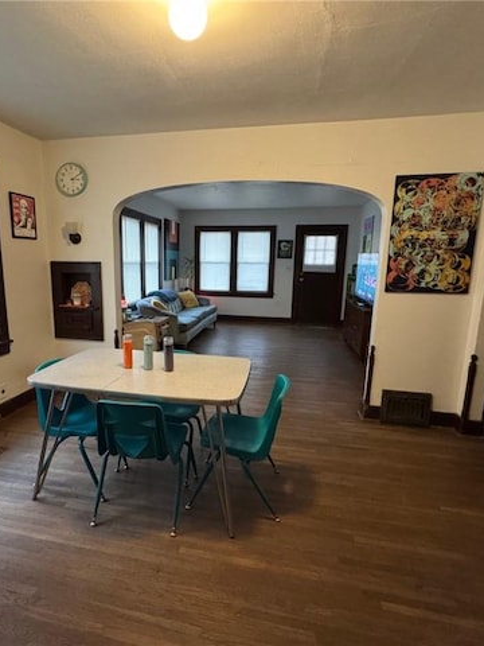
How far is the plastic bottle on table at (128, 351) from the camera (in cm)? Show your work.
Endpoints: (127, 334), (127, 369)
Physical span ≈ 23.1 cm
Span in pixels = 369 − 334 = 35 px
Focal length ≈ 360 px
Depth = focal length × physical span ÷ span in pixels = 360 × 23.1 ÷ 35 = 237.6 cm
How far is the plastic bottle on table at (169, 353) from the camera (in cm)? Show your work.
Endpoints: (168, 335), (168, 372)
Physical span ≈ 23.3 cm
Span in pixels = 372 − 335 = 37 px
Depth = focal length × physical span ÷ span in pixels = 360 × 23.3 ÷ 37 = 226.7 cm
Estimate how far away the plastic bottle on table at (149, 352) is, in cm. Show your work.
Endpoints: (149, 334), (148, 370)
Physical span ≈ 22.9 cm
Span in pixels = √((149 − 148)² + (370 − 334)²) = 36 px
Depth = focal length × physical span ÷ span in pixels = 360 × 22.9 ÷ 36 = 229.0 cm
